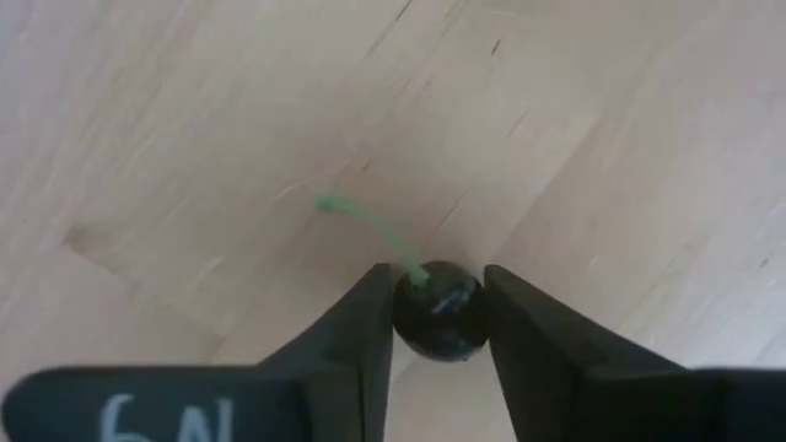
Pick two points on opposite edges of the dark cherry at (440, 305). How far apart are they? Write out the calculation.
True size ~ 2.5 cm
Edge pixels: (440, 262), (440, 360)
Size in pixels = 360 - 262 = 98 px
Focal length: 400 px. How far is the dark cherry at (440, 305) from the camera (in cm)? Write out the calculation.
Distance from the camera = focal length * true size / size in pixels = 400 * 2.5 / 98 = 10.2 cm
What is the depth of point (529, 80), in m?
0.102
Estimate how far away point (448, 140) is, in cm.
10.3
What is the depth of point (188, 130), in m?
0.095
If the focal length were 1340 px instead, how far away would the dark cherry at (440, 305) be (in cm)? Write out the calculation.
Distance from the camera = focal length * true size / size in pixels = 1340 * 2.5 / 98 = 34.2 cm
